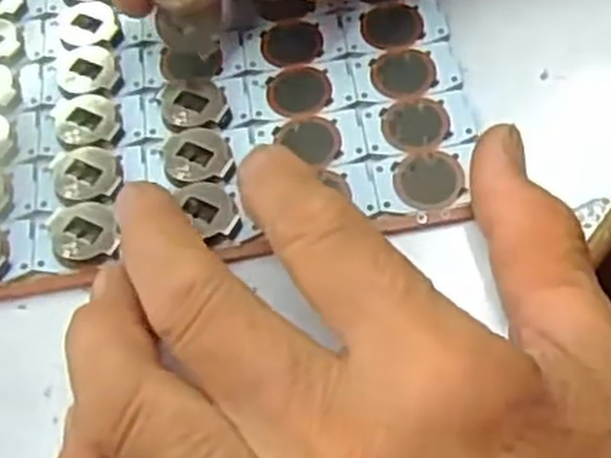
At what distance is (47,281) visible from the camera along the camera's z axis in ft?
0.704

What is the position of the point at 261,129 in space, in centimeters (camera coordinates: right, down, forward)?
(-1.2, -2.8, 22.9)

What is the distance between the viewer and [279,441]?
0.502 feet

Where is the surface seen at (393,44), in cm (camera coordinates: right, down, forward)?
(2.6, -5.4, 23.8)

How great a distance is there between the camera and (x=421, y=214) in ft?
0.690

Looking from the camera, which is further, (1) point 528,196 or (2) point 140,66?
(2) point 140,66

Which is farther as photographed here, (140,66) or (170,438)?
(140,66)

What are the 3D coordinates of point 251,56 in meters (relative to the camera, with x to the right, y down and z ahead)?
(-0.016, -0.051, 0.241)

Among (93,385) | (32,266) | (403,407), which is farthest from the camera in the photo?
(32,266)

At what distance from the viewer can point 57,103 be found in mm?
240

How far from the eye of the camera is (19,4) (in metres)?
0.258

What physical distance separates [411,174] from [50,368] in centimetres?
10.3

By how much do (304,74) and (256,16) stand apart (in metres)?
0.028

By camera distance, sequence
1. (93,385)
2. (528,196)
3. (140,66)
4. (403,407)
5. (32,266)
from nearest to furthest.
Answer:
(403,407) < (93,385) < (528,196) < (32,266) < (140,66)

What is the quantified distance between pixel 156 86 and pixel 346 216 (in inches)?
3.67

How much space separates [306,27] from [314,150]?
0.148 feet

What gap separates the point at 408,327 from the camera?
15.2cm

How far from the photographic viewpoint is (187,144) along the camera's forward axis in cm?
22.4

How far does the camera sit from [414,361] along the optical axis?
147mm

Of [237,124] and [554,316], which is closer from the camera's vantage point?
[554,316]

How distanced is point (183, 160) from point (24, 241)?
46 millimetres

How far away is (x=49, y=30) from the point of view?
0.833 ft

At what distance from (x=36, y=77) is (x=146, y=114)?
3.8 centimetres
